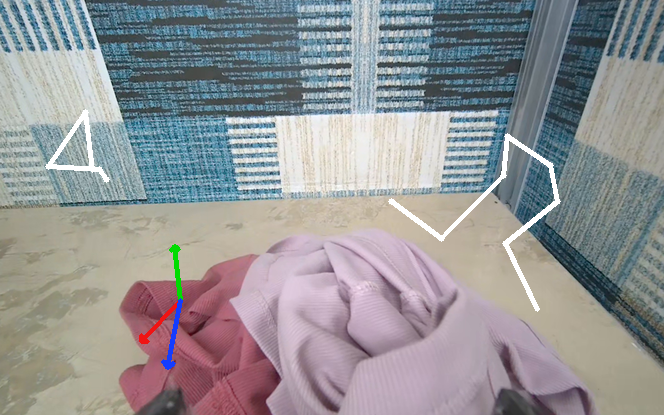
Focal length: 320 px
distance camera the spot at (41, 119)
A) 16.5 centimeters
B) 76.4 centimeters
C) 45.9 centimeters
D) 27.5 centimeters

C)

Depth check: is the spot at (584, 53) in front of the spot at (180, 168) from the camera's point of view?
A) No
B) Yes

B)

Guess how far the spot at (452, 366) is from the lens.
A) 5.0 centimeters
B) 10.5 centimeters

B)

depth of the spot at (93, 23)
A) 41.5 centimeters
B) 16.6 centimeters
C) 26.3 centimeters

A)

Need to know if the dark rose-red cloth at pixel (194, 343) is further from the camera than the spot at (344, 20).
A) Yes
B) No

B)

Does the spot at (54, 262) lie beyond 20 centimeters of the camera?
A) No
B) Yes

B)

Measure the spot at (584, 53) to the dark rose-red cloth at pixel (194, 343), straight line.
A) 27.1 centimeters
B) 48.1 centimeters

B)

